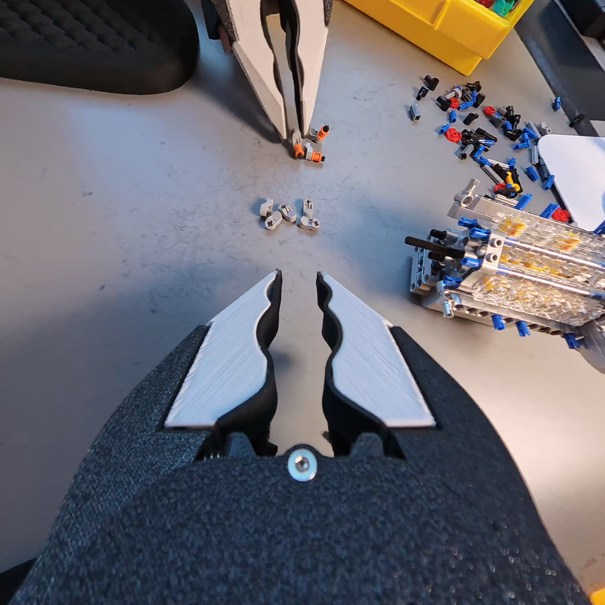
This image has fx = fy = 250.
In camera coordinates, the grey connectors located at 290,216 have a depth of 191 millimetres.
The z-distance from the camera to the spot at pixel 200,78 is 227 millimetres.
The image puts the spot at pixel 226,115 at a depth of 219 millimetres.
